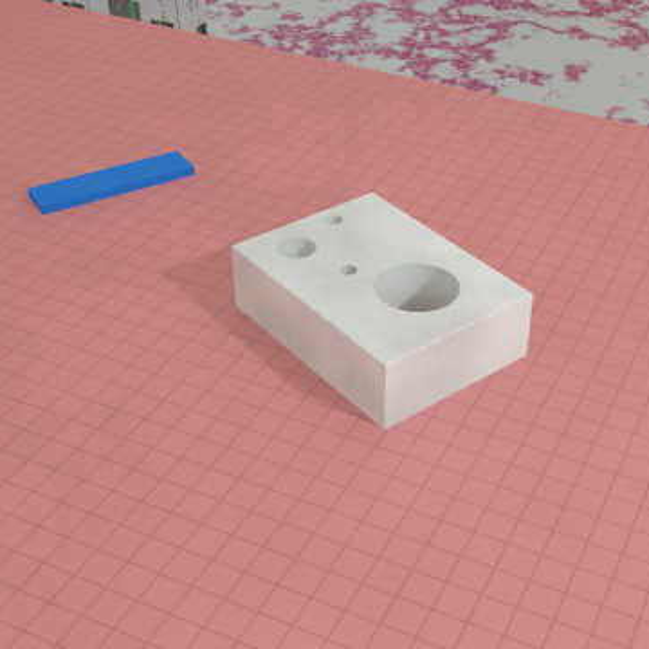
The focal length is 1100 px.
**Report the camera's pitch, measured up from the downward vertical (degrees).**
~54 degrees

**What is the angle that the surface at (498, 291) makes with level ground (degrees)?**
~0 degrees

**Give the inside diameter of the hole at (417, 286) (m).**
~0.036 m

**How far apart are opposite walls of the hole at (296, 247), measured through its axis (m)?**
~0.017 m

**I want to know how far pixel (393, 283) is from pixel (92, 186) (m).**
~0.196 m

